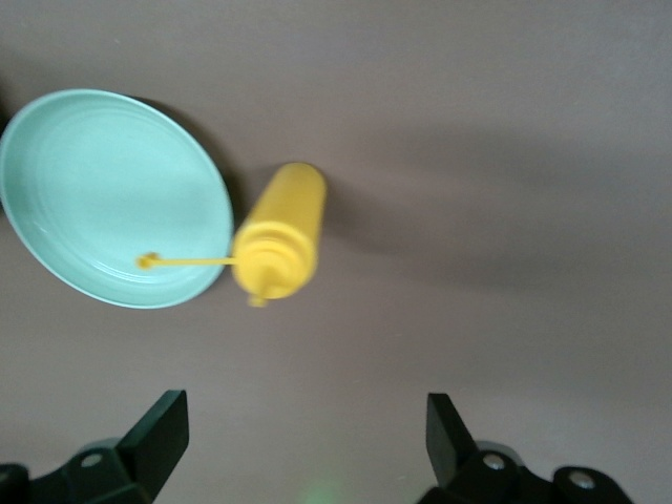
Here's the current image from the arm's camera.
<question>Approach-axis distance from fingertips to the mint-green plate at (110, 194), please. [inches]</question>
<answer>8.5 inches</answer>
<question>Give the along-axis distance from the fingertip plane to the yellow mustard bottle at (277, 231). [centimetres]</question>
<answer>7.2 centimetres</answer>
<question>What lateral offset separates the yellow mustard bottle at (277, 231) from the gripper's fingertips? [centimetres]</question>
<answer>left by 2.3 centimetres</answer>
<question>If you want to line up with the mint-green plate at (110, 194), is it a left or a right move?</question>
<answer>left</answer>
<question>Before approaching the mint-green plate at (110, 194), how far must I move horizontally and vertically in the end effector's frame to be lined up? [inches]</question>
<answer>left by 7.6 inches, up by 3.5 inches</answer>
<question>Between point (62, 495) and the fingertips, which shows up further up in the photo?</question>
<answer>the fingertips</answer>
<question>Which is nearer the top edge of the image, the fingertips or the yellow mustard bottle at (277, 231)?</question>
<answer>the yellow mustard bottle at (277, 231)</answer>
